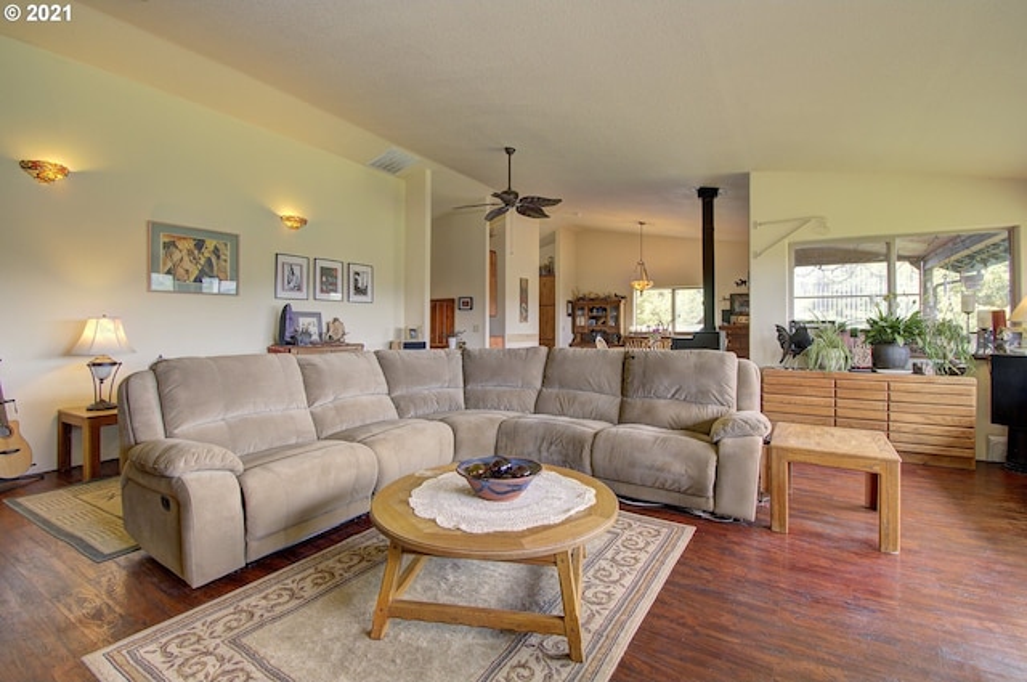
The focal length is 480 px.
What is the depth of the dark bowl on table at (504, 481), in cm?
198.9
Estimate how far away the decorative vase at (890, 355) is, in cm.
430.9
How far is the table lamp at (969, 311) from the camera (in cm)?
434.8
